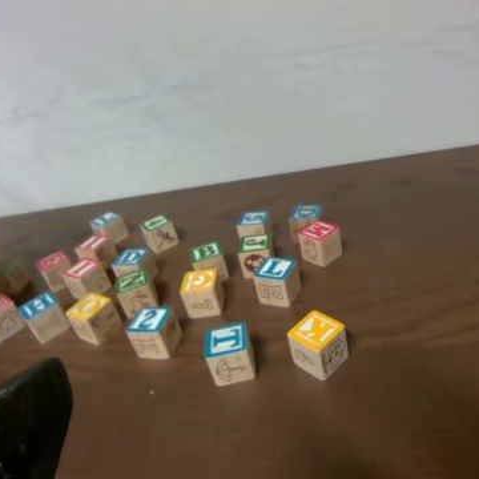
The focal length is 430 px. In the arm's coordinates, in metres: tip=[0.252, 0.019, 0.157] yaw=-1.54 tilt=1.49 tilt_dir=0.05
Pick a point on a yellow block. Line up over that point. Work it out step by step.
Yellow block: pixel (317, 327)
Spot straight below the gripper: below the picture
Offset right in the picture ~ 0.000 m
Offset up in the picture ~ 0.167 m
Picture right, in the arm's axes = (cos(yaw), sin(yaw)) = (cos(-1.54), sin(-1.54)) = (0.031, -1.000)
Picture up, in the arm's axes = (-sin(yaw), cos(yaw)) = (1.000, 0.031)
Move = offset right * picture right + offset up * picture up = 0.000 * (0.031, -1.000) + 0.167 * (1.000, 0.031) = (0.167, 0.005) m
Target = tip + move = (0.252, 0.019) + (0.167, 0.005) = (0.419, 0.024) m
Length of the move = sqrt(0.167**2 + 0.005**2) = 0.167 m
Already lined up (within 0.02 m)? 0.167 >= 0.02, so no
